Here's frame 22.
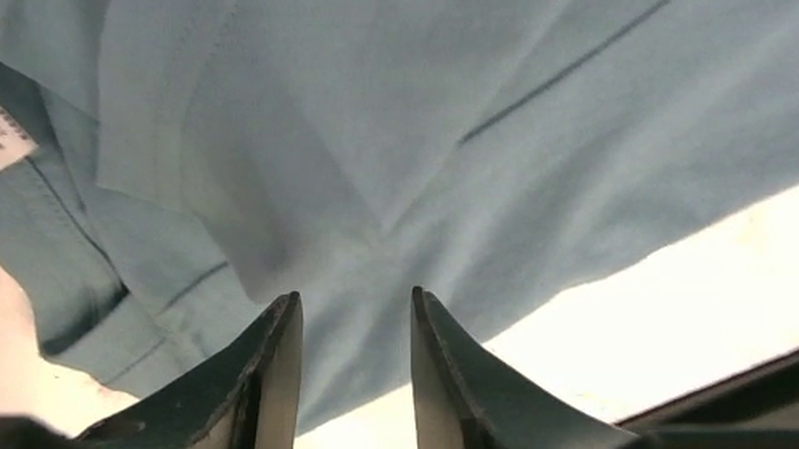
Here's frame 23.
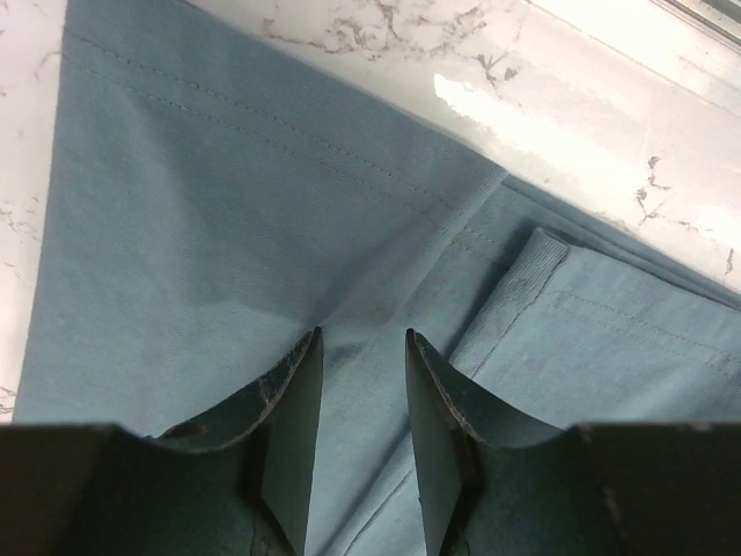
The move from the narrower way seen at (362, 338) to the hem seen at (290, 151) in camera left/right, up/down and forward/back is 2 cm left, 6 cm up and 3 cm back.
